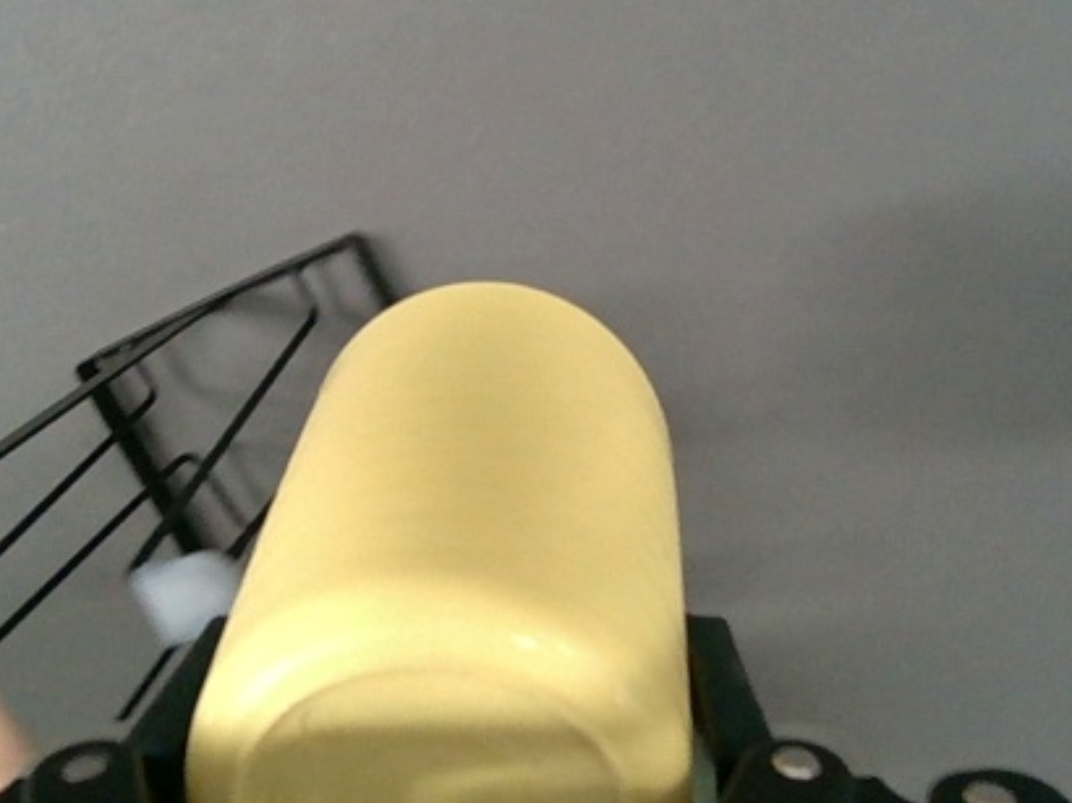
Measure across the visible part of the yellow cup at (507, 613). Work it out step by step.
Actual size ≈ 5.4 cm
Endpoints: (234, 613), (683, 613)
Size in the image = 683 − 234 = 449 px
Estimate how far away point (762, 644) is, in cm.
38.5
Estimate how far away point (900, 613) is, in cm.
36.9
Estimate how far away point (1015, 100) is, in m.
0.306
